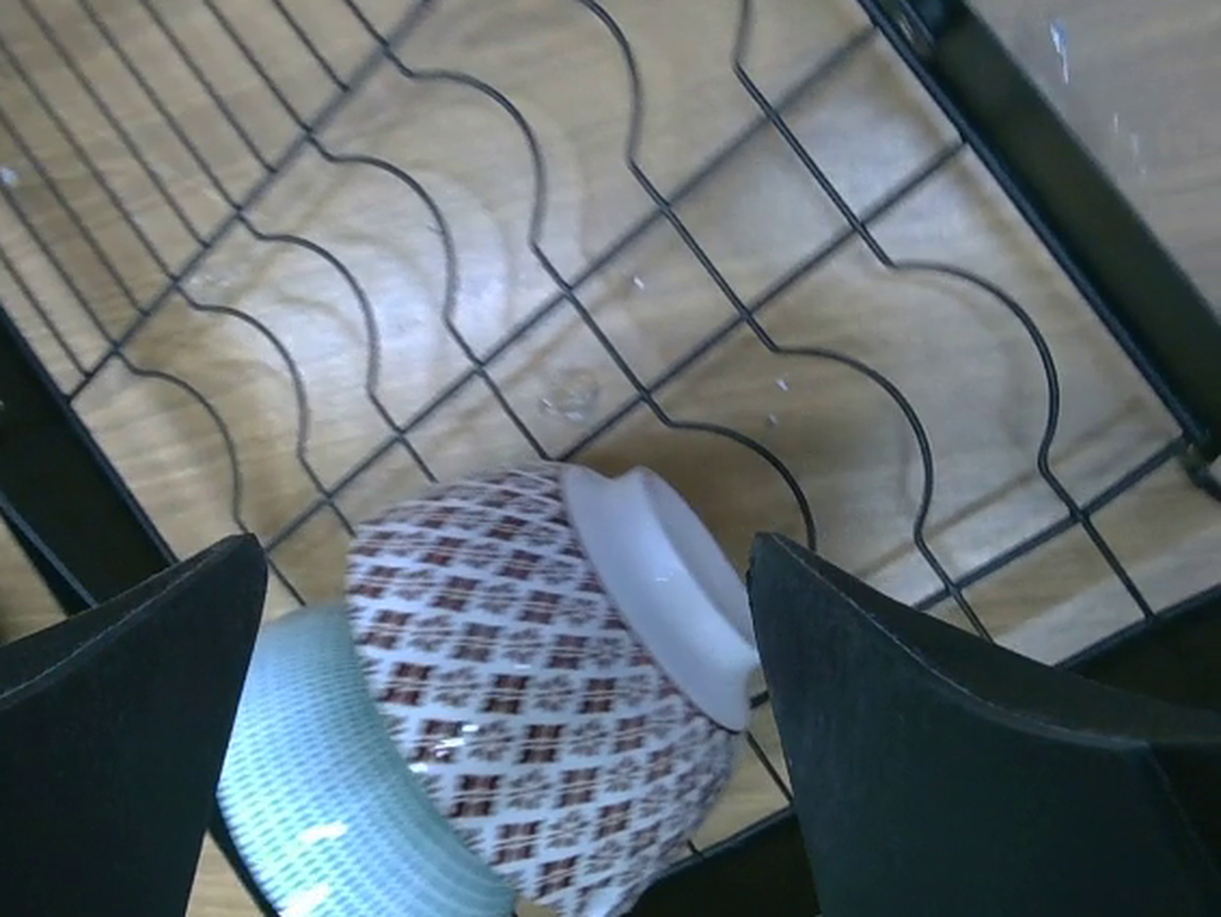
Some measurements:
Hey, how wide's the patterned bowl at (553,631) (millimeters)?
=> approximately 84 mm
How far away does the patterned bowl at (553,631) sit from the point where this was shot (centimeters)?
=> approximately 16.9 cm
